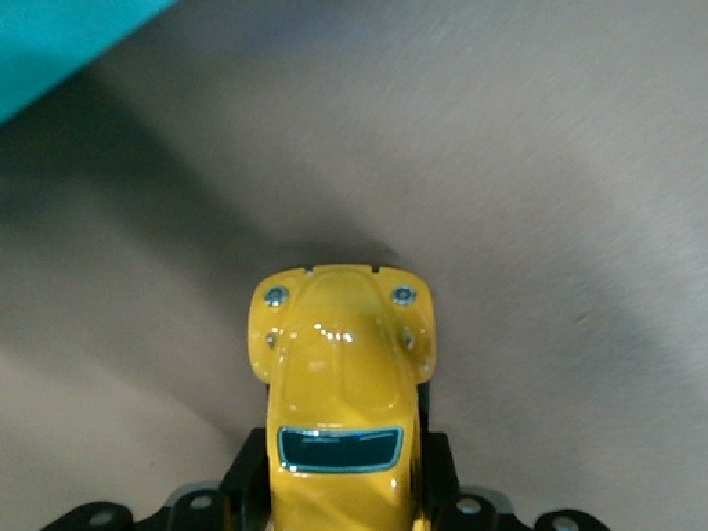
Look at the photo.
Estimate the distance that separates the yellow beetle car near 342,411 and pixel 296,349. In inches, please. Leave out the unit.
0.7
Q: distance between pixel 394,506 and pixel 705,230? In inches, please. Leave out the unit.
4.3
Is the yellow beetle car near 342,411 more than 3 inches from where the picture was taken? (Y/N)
Y
